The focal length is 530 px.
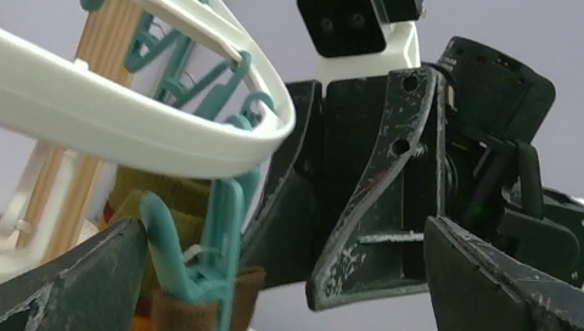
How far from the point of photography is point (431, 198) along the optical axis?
0.231 m

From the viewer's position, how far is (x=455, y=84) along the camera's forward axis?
310mm

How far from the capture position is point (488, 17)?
0.737 m

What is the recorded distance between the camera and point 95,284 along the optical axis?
10.9 cm

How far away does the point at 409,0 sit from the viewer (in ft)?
0.842

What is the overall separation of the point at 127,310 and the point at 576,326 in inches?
3.93

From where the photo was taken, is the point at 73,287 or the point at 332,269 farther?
the point at 332,269

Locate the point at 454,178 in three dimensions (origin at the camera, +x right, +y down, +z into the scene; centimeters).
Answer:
(9.4, 0.7, 30.7)

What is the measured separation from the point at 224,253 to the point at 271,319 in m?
0.738

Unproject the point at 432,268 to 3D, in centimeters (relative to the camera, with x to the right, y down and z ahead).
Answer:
(3.7, 2.7, 13.9)

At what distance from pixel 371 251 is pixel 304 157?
0.202 ft

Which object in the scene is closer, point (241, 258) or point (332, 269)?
point (332, 269)

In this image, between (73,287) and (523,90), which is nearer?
(73,287)

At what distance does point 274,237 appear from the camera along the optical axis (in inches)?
8.92

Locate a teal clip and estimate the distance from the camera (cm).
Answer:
(208,286), 16.9 cm

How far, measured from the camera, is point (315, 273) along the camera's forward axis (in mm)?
183

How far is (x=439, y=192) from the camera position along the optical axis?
0.232 meters

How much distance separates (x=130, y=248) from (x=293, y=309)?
757mm
